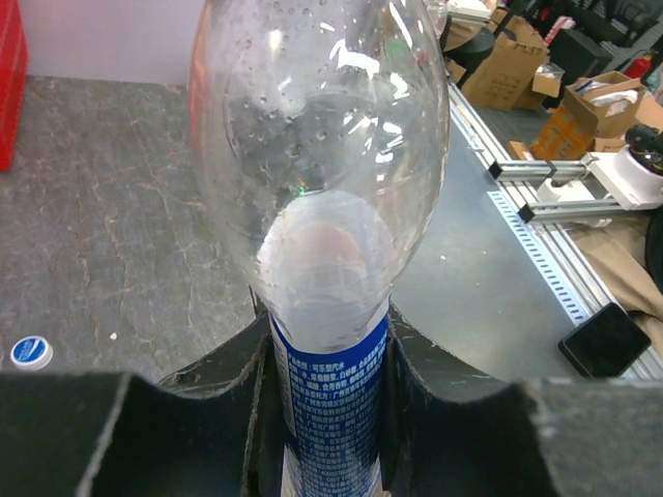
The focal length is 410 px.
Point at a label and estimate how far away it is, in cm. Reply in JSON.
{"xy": [329, 390], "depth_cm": 10.1}
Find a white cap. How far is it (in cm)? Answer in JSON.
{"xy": [31, 354], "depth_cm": 37.6}
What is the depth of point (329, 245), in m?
0.09
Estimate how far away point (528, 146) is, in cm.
252.5
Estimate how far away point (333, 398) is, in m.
0.10
